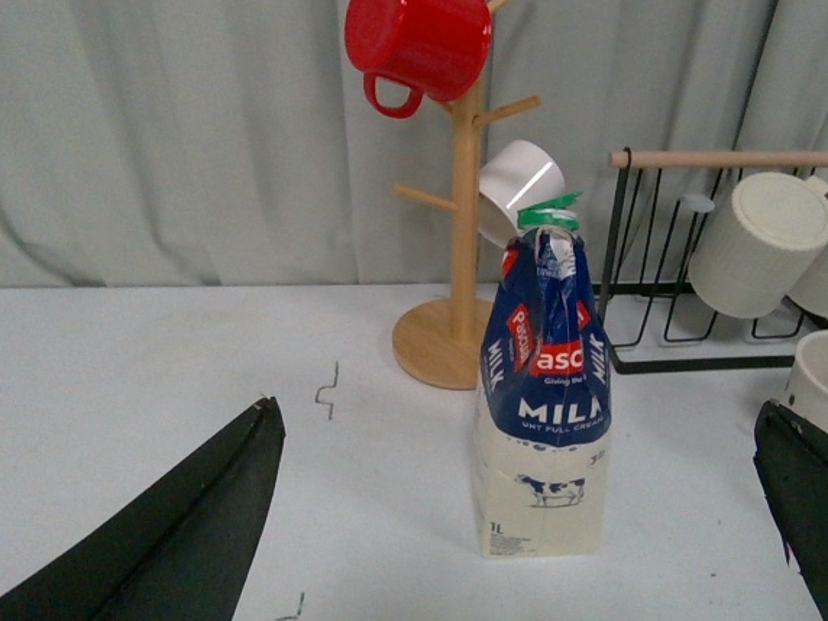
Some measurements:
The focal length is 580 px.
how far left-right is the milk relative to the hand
right 1.3 inches
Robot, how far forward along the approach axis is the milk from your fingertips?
5.0 inches
